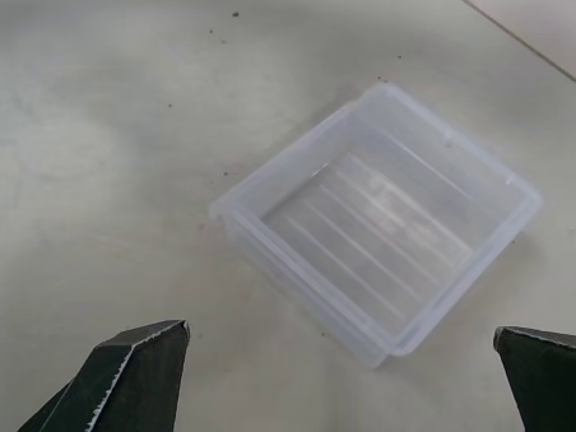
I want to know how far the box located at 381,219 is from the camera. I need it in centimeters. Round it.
25 centimeters from the camera.
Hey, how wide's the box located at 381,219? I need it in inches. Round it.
About 4 inches.
